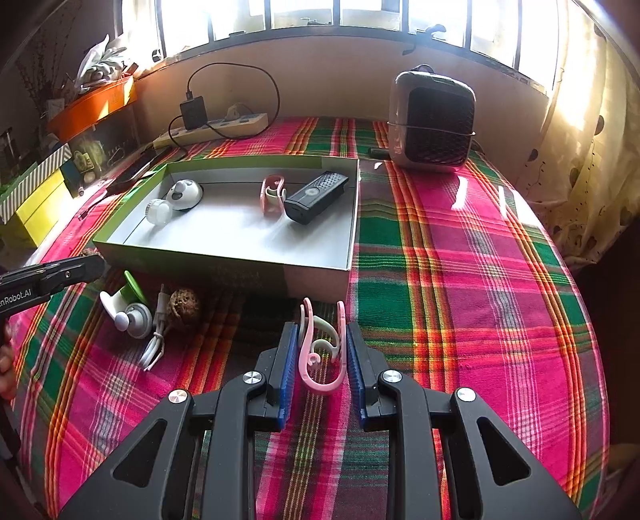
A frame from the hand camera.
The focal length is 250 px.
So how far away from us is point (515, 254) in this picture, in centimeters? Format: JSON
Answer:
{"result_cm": 19}
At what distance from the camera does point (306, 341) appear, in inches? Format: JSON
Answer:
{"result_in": 4}
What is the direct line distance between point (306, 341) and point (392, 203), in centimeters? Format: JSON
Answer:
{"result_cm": 18}
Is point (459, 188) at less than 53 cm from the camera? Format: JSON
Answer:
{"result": true}
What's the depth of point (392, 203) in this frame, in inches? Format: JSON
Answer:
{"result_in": 9}
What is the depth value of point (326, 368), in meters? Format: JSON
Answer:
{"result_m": 0.13}
